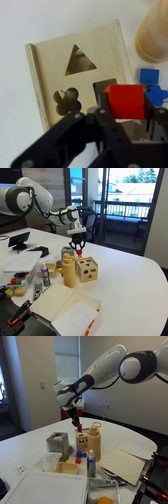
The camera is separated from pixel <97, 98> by 25 centimetres.
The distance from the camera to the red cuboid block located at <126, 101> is 15 centimetres.
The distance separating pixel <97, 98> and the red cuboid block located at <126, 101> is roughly 10 centimetres.
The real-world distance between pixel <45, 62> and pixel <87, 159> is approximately 24 centimetres.
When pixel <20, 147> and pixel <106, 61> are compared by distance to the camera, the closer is pixel <106, 61>.
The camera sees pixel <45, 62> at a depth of 26 centimetres.
